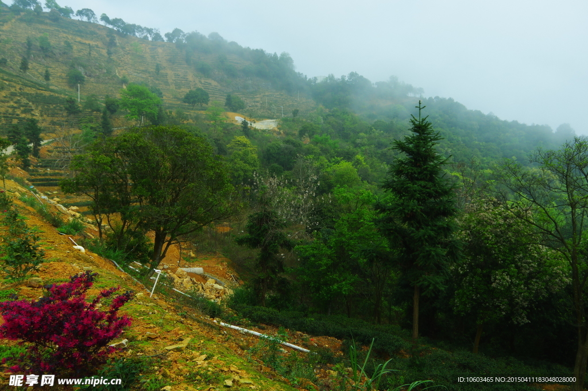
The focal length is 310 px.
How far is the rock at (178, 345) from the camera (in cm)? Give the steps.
Opposite edges: (165, 348), (191, 338)
True size ≈ 36.3 cm
Apparent size = √((191 − 165)² + (348 − 338)²) = 28 px
Distance = focal length × true size / apparent size = 310 × 36.3 / 28 = 401.9 cm
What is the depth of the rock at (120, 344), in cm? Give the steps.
Opposite edges: (109, 346), (126, 339)
True size ≈ 22.2 cm
Apparent size = √((126 − 109)² + (346 − 339)²) = 18 px
Distance = focal length × true size / apparent size = 310 × 22.2 / 18 = 382.3 cm
